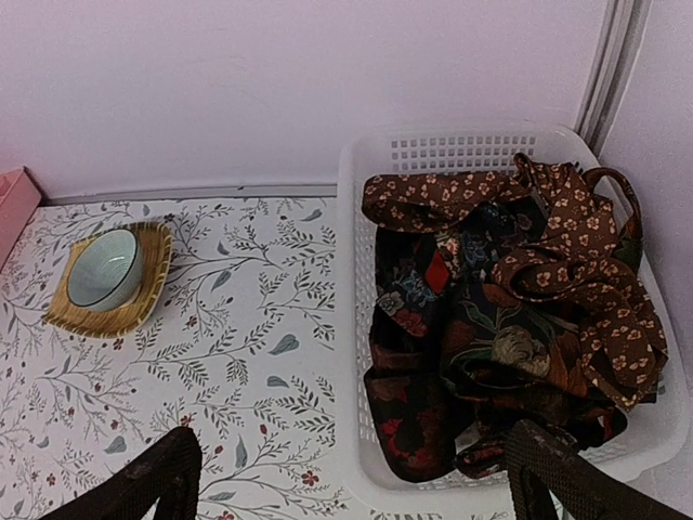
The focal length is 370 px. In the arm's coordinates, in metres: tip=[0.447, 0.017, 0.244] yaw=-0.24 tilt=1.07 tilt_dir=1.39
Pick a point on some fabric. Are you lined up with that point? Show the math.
Fabric: at (511, 316)
Going straight down, the gripper lands at: (378, 470)
Offset right in the picture: about 0.096 m
Offset up in the picture: about 0.088 m
Picture right, in the arm's axes = (cos(yaw), sin(yaw)) = (cos(-0.24), sin(-0.24)) = (0.971, -0.238)
Picture up, in the arm's axes = (-sin(yaw), cos(yaw)) = (0.238, 0.971)
Move = offset right * picture right + offset up * picture up = 0.096 * (0.971, -0.238) + 0.088 * (0.238, 0.971) = (0.114, 0.063) m
New position = tip + move = (0.447, 0.017) + (0.114, 0.063) = (0.561, 0.080) m
Length of the move = sqrt(0.114^2 + 0.063^2) = 0.130 m
Lined up (within 0.02 m)? 0.130 >= 0.02, so no
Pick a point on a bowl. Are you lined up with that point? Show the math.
Bowl: at (104, 278)
Going straight down, the gripper lands at: (378, 470)
Offset right in the picture: about -0.327 m
Offset up in the picture: about 0.202 m
Picture right, in the arm's axes = (cos(yaw), sin(yaw)) = (cos(-0.24), sin(-0.24)) = (0.971, -0.238)
Picture up, in the arm's axes = (-sin(yaw), cos(yaw)) = (0.238, 0.971)
Move = offset right * picture right + offset up * picture up = -0.327 * (0.971, -0.238) + 0.202 * (0.238, 0.971) = (-0.269, 0.274) m
New position = tip + move = (0.447, 0.017) + (-0.269, 0.274) = (0.178, 0.291) m
Length of the move = sqrt((-0.269)^2 + 0.274^2) = 0.384 m
Lined up (within 0.02 m)? 0.384 >= 0.02, so no
